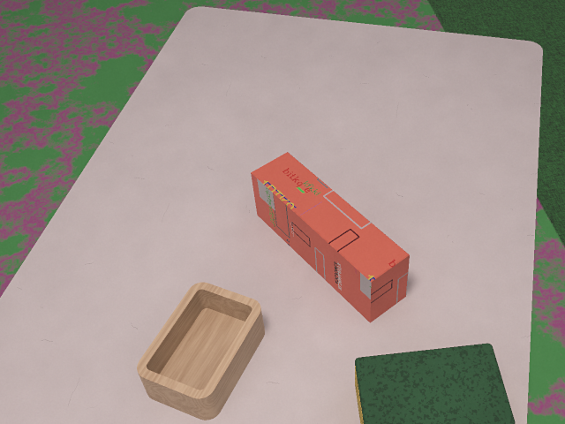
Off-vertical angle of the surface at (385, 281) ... 0 degrees
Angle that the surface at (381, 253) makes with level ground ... 0 degrees
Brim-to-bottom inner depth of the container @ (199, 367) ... 2.5 cm
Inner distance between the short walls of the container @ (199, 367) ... 7.6 cm
